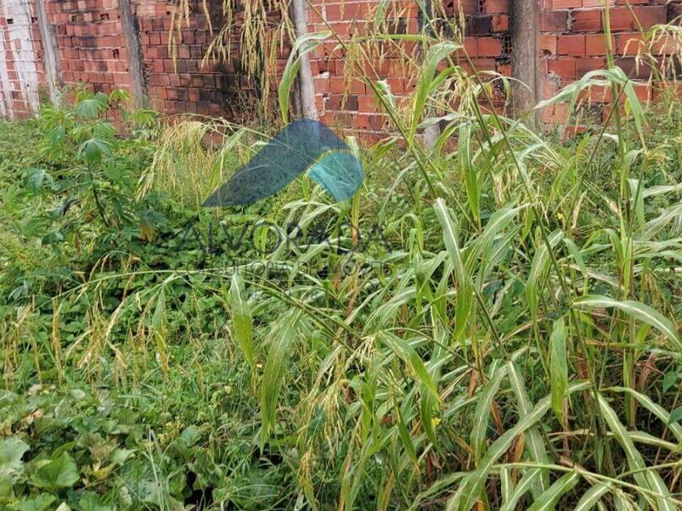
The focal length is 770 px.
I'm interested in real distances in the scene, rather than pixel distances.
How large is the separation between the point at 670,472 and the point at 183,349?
153 centimetres

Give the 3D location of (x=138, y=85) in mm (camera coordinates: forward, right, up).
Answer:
(6346, -1717, 1439)

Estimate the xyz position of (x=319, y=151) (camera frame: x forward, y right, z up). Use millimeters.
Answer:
(2919, -82, 397)

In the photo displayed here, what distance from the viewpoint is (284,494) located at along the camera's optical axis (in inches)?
74.3

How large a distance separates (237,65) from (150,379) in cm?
328

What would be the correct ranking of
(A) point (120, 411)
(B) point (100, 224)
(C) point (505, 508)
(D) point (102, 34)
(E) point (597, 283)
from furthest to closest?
(D) point (102, 34), (B) point (100, 224), (A) point (120, 411), (E) point (597, 283), (C) point (505, 508)

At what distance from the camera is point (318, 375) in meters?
1.56

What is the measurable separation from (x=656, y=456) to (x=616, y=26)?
7.39 feet

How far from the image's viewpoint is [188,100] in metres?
5.81

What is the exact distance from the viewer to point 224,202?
3833mm

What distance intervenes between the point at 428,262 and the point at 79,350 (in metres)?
1.52

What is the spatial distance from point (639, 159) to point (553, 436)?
1455 mm

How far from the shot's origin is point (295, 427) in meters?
2.03

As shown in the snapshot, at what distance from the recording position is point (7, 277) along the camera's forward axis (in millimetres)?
3468

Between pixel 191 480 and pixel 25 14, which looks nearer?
pixel 191 480

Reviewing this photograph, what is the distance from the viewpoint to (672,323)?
1.44 meters

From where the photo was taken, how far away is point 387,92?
2063 mm

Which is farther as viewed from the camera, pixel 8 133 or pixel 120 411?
pixel 8 133

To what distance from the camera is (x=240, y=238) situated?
347 cm

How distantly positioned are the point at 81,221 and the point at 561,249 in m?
2.41

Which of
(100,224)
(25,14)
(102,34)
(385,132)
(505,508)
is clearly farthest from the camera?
(25,14)

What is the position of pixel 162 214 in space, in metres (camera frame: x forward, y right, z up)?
(3.64, -0.86, 0.20)

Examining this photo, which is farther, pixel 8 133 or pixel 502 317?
pixel 8 133
